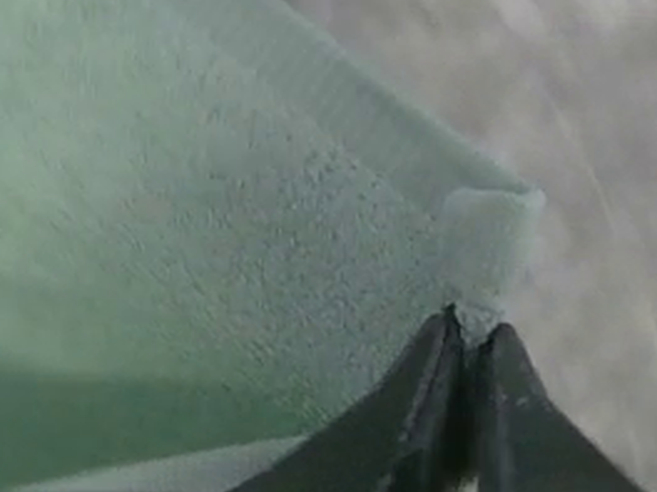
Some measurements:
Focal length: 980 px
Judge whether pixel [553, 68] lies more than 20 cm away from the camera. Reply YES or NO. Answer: YES.
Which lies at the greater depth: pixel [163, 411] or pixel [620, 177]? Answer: Pixel [620, 177].
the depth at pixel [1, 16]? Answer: Approximately 24.2 cm.
